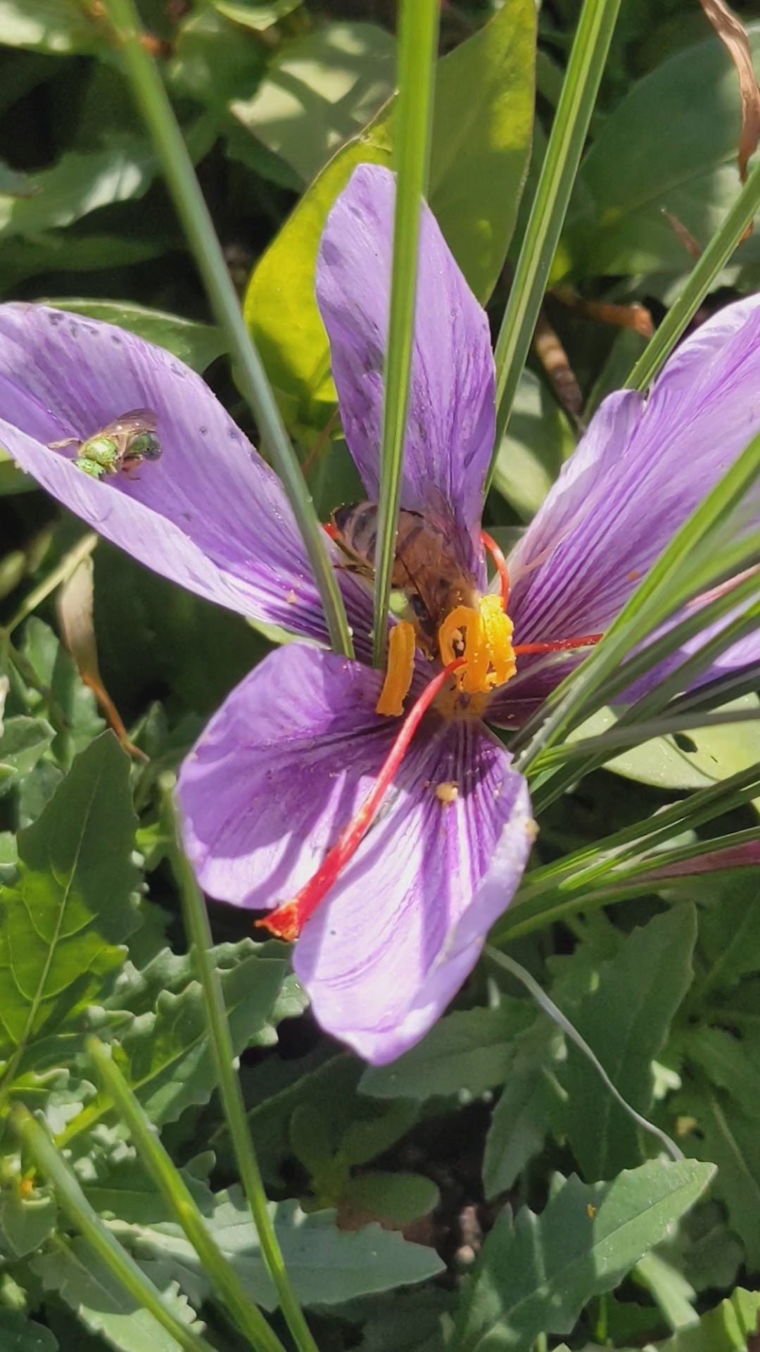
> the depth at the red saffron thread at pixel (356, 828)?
13.8cm
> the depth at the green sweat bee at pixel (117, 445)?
14.0cm
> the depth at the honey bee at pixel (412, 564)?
15.6cm
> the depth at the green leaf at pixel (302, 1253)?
15.4cm
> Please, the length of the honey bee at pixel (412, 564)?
1.5cm
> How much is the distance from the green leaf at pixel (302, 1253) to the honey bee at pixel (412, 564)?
6.3cm
